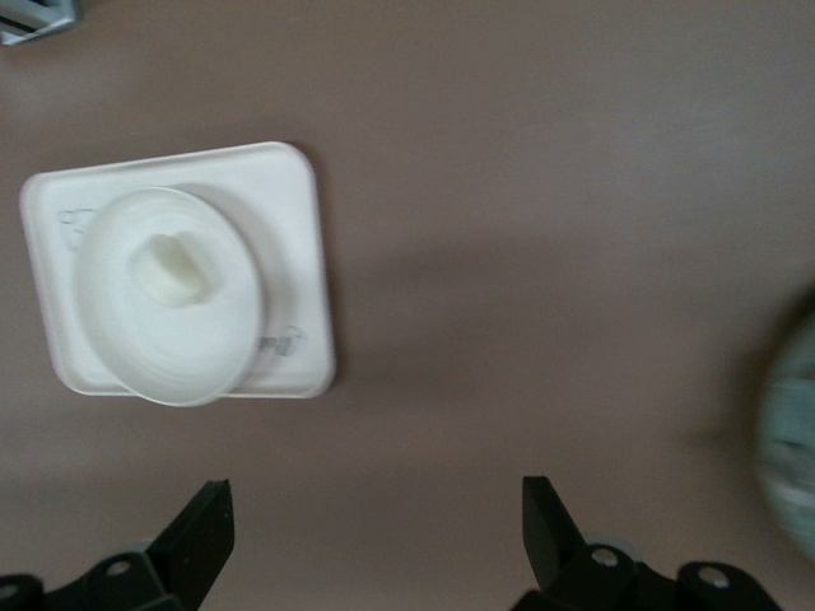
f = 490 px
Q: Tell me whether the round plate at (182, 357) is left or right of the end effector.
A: left
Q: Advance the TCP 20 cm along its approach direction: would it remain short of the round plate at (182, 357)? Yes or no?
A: yes
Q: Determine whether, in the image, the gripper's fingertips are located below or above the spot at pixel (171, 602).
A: above
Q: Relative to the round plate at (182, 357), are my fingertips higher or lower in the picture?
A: lower
